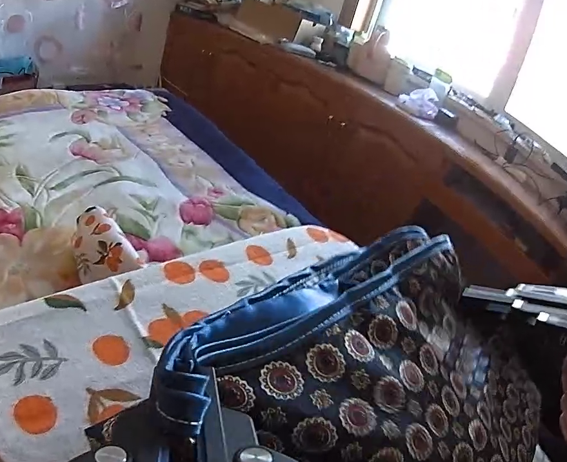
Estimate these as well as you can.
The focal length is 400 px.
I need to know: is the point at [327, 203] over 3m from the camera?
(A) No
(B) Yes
A
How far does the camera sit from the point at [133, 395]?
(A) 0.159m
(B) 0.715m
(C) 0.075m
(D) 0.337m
A
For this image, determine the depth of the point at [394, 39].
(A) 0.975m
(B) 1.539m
B
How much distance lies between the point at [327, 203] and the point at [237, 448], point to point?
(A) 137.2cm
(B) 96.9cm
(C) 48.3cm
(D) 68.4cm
A
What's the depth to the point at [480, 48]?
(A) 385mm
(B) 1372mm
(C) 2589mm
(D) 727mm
B
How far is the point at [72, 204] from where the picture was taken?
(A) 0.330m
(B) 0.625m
B
